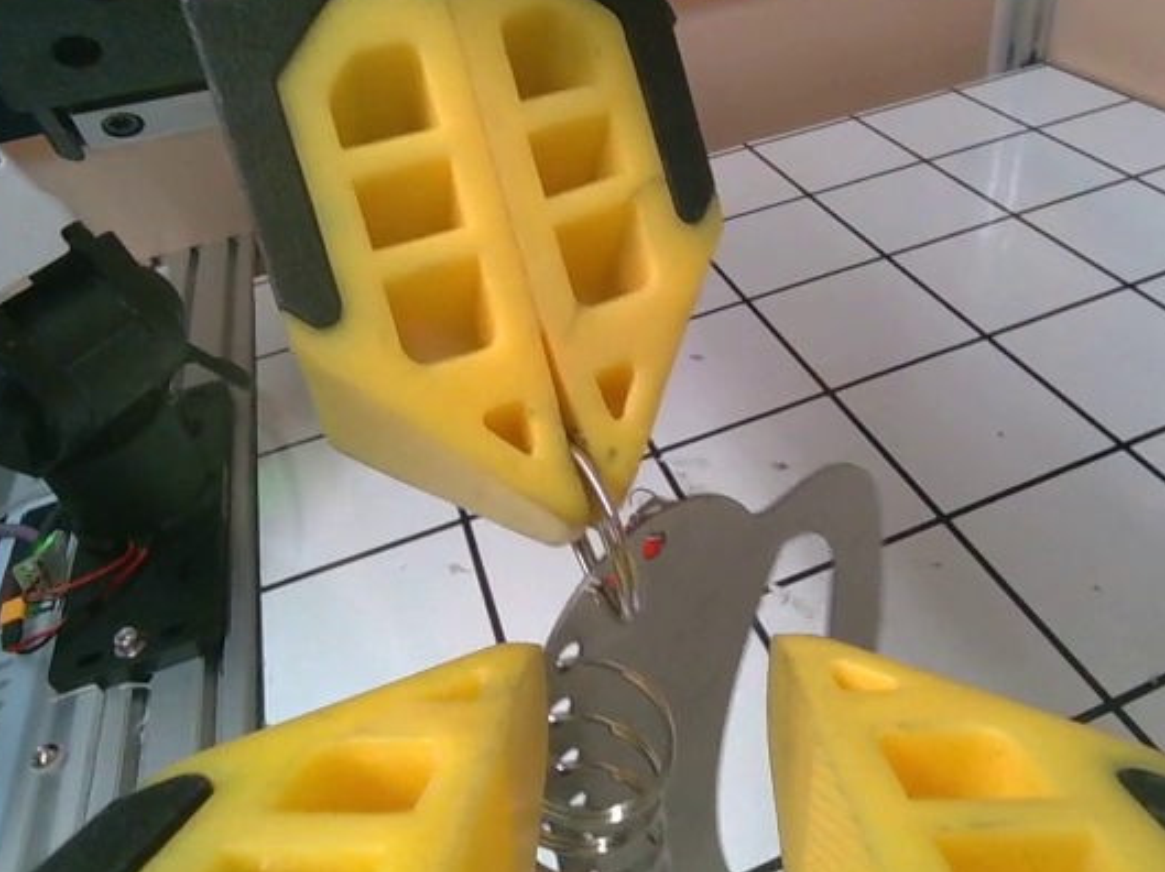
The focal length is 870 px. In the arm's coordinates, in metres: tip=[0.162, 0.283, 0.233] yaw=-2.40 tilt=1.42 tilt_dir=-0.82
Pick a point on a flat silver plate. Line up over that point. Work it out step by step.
Flat silver plate: at (752, 564)
Where the gripper would land: (673, 802)
Gap right in the image ≈ 0.013 m
Gap up in the image ≈ 0.027 m
Image right, in the arm's axes = (cos(yaw), sin(yaw)) = (cos(-2.40), sin(-2.40)) = (-0.737, -0.675)
Image up, in the arm's axes = (-sin(yaw), cos(yaw)) = (0.675, -0.737)
Move = gap right × image right + gap up × image up = 0.013 × (-0.737, -0.675) + 0.027 × (0.675, -0.737) = (0.009, -0.029) m
Goal = tip + move = (0.162, 0.283) + (0.009, -0.029) = (0.171, 0.254) m
Length of the move = √(0.009² + (-0.029)²) = 0.030 m
Lined up to begin with (within 0.02 m)? 0.030 ≥ 0.02, so no
